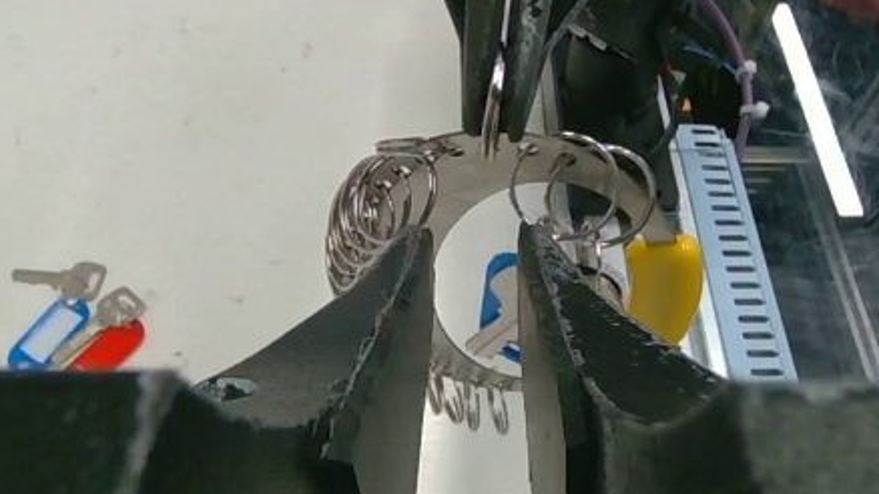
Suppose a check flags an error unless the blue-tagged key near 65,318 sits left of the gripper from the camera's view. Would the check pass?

Yes

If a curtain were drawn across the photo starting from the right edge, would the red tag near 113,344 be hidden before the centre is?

No

